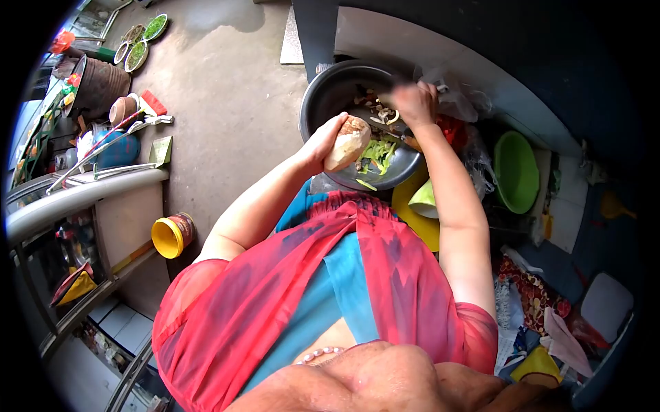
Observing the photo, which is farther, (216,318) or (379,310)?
(379,310)

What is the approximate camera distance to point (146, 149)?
130.3 cm

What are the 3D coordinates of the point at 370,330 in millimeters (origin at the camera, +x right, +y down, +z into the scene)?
(38, 119, 184)

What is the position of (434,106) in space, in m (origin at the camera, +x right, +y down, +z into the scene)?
(0.206, -0.211, 0.355)

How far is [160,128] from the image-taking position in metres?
1.292

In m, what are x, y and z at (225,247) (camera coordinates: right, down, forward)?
(-0.168, 0.058, 0.302)

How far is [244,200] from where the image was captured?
13.53 inches

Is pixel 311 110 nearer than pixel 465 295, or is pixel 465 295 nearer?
pixel 465 295

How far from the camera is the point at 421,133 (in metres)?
0.361

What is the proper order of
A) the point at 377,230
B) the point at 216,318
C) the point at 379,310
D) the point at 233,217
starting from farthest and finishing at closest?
the point at 233,217 → the point at 377,230 → the point at 379,310 → the point at 216,318

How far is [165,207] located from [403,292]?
1.988 meters

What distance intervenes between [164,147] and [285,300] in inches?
72.91

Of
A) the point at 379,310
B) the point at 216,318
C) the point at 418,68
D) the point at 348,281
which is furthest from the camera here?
the point at 418,68

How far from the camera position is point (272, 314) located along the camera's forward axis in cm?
17.4

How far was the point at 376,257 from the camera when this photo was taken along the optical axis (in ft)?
0.802

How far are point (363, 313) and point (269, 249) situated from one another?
13.1cm

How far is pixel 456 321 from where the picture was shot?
6.73 inches

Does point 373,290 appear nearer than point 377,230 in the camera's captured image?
Yes

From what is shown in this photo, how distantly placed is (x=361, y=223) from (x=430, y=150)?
201 millimetres

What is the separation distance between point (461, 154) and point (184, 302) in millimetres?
821

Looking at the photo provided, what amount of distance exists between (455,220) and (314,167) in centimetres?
25.9

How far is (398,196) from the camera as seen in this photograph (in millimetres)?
683

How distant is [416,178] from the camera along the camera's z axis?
65.5 centimetres
